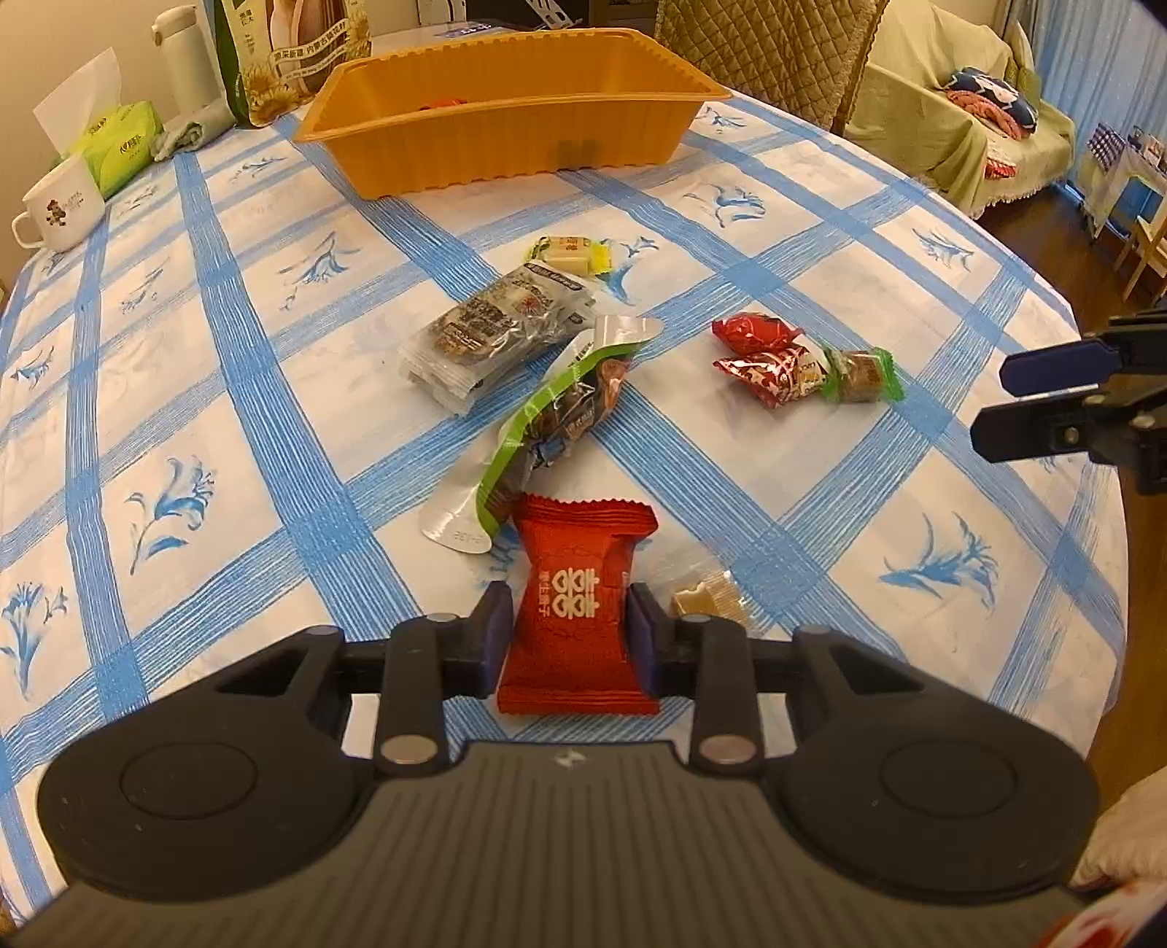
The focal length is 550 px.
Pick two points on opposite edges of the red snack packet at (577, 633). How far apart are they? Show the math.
True span: about 5.8 cm
Endpoints: (577, 502), (577, 712)
Span in the image = 712 - 502 = 210 px
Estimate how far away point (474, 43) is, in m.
0.364
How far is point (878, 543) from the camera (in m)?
0.182
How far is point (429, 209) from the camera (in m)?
0.304
